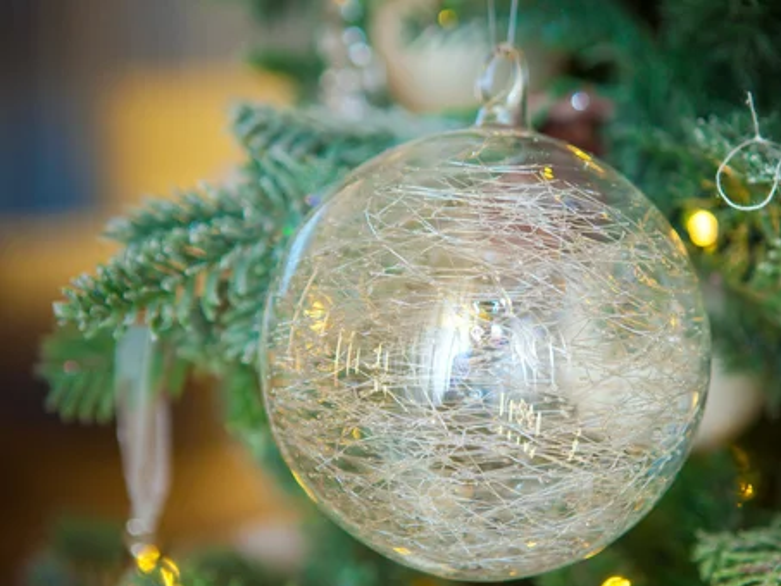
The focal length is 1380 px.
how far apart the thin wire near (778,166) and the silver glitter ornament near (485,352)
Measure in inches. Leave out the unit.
2.6
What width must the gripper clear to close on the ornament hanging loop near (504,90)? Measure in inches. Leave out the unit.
0.4
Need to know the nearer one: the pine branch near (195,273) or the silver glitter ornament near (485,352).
silver glitter ornament
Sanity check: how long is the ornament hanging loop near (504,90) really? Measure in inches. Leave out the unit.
0.6
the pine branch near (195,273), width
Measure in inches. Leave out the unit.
1.4
